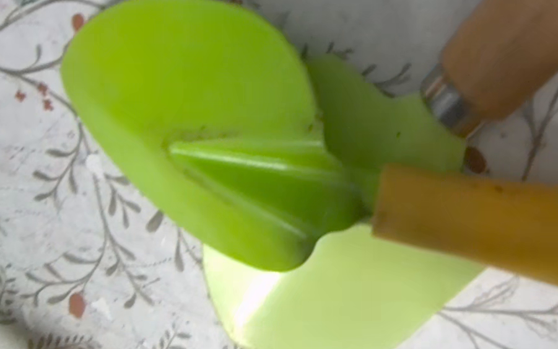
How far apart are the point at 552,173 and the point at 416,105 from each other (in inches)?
1.72

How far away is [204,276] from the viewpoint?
0.528 feet

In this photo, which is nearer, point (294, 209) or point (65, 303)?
point (294, 209)

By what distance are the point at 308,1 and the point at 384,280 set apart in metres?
0.080

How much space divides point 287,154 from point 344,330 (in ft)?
0.210

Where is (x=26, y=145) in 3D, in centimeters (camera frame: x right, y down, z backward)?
(-8.6, -1.1, -17.5)

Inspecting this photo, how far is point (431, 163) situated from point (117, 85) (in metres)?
0.086

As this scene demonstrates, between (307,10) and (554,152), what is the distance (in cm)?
8.0

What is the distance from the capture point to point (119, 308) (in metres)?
0.181

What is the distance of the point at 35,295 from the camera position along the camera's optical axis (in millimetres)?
196

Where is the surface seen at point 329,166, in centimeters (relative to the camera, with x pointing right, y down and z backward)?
(1.3, -0.2, -10.1)

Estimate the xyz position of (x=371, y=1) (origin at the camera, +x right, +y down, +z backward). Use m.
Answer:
(0.026, -0.045, -0.111)

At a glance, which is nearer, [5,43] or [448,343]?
[448,343]

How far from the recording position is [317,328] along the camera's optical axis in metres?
0.141

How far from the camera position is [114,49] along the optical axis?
12.3cm

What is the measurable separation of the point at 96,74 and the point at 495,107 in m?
0.105

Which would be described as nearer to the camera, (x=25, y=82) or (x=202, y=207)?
(x=202, y=207)

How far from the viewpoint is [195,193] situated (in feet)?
0.396

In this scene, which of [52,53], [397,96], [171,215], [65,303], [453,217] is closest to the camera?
[453,217]

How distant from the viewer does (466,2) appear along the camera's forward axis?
10.1cm

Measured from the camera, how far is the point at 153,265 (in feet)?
0.552

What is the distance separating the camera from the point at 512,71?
8.2cm

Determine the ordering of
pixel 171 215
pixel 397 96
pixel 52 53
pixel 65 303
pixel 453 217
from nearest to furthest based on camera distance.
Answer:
pixel 453 217
pixel 397 96
pixel 171 215
pixel 52 53
pixel 65 303
